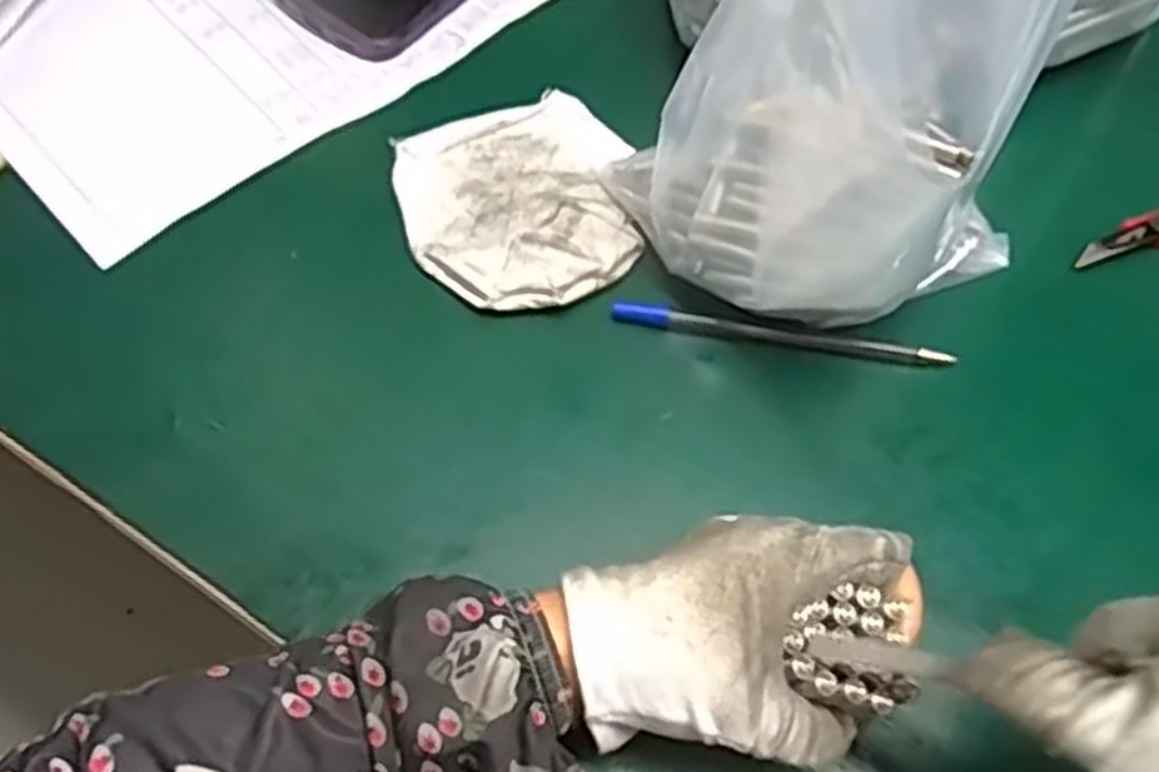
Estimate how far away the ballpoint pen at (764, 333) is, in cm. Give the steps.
Opposite edges: (610, 310), (954, 365)
Real size across the line of sight ≈ 14.5 cm
Size in pixels = √((954 − 610)² + (365 − 310)²) = 348 px
Focal length ≈ 1000 px
Distance = focal length × real size / size in pixels = 1000 × 14.5 / 348 = 41.7 cm
